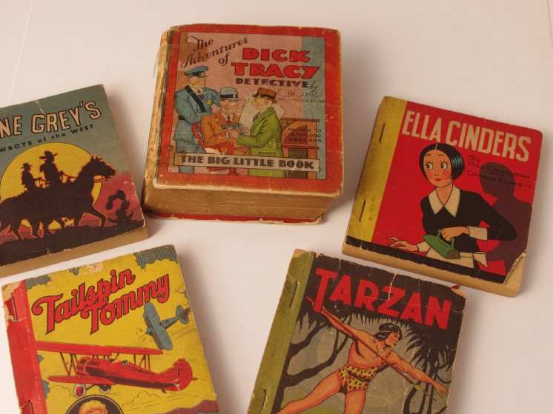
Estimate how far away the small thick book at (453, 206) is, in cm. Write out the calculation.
Edge pixels: (361, 173), (531, 215)
True size ≈ 9.7 cm
Apparent size = √((531 - 361)² + (215 - 173)²) = 175 px
Focal length ≈ 780 px
Distance from the camera = focal length × true size / apparent size = 780 × 9.7 / 175 = 43.2 cm
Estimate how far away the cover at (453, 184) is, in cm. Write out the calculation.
Edge pixels: (360, 175), (530, 215)
True size ≈ 9.7 cm
Apparent size = √((530 - 360)² + (215 - 175)²) = 175 px
Distance from the camera = focal length × true size / apparent size = 780 × 9.7 / 175 = 43.2 cm
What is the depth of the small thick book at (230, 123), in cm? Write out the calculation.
Edge pixels: (150, 123), (342, 123)
True size ≈ 10.8 cm
Apparent size = 342 - 150 = 192 px
Distance from the camera = focal length × true size / apparent size = 780 × 10.8 / 192 = 43.9 cm
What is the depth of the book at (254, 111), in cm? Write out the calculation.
Edge pixels: (150, 124), (342, 124)
True size ≈ 10.9 cm
Apparent size = 342 - 150 = 192 px
Distance from the camera = focal length × true size / apparent size = 780 × 10.9 / 192 = 44.3 cm
